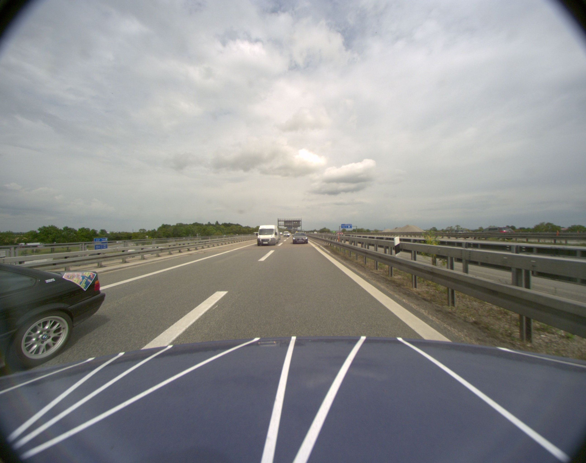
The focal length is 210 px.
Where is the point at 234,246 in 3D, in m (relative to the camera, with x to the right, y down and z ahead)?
(-7.04, 1.52, 24.30)

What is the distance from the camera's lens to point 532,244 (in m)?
16.2

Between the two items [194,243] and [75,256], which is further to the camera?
[194,243]

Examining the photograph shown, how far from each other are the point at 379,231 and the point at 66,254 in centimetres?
5335

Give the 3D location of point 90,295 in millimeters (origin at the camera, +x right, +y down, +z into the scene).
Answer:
(-3142, 944, 3175)

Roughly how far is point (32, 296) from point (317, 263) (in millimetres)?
8434

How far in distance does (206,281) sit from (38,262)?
19.2 ft

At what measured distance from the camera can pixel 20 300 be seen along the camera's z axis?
2.55 meters

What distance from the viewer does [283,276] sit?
25.0 feet

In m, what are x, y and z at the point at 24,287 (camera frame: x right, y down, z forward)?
(-3.80, 0.76, 2.90)

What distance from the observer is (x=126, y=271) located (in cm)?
975

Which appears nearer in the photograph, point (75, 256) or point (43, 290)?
point (43, 290)

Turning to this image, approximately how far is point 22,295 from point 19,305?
305mm

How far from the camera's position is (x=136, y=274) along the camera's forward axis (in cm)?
883

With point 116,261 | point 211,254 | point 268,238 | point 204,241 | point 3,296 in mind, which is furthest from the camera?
point 268,238

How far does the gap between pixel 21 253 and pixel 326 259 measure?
12.2 meters

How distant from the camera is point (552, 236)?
657 inches

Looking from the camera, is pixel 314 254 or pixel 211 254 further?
pixel 211 254

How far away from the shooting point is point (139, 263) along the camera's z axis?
11.5m

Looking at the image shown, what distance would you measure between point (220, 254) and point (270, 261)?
6240mm

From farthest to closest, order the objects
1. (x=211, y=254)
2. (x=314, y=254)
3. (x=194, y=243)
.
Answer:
(x=194, y=243), (x=211, y=254), (x=314, y=254)

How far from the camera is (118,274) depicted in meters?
8.94

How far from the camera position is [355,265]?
30.8 feet
